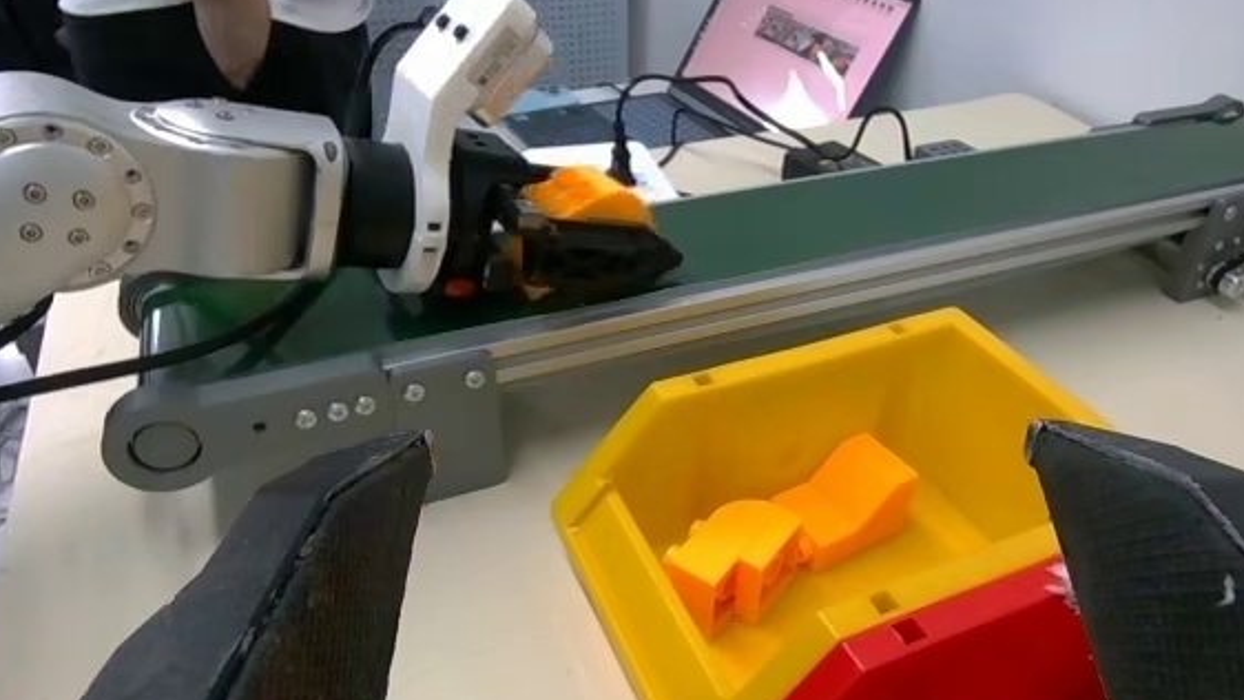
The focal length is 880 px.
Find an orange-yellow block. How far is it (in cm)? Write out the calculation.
Position in the image: (855, 503)
Edges: (829, 459), (872, 544)
Size in pixels = √((872 − 829)² + (544 − 459)²) = 95 px
Physical size ≈ 3.7 cm
Distance from the camera = focal length × physical size ÷ size in pixels = 880 × 3.7 ÷ 95 = 34.3 cm
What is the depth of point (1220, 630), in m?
0.068
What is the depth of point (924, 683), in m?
0.231
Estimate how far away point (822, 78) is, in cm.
105.5
